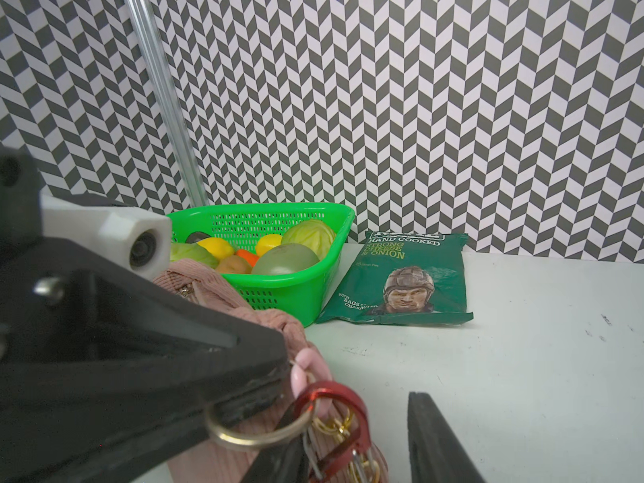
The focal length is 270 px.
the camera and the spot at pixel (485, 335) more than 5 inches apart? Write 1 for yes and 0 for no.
1
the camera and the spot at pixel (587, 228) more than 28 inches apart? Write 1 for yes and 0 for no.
0
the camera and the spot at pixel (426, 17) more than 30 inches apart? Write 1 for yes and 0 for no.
0
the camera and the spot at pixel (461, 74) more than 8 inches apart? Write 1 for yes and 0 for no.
1
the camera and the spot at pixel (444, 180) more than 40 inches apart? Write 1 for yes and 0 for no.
0
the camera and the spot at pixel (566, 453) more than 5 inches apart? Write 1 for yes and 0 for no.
1
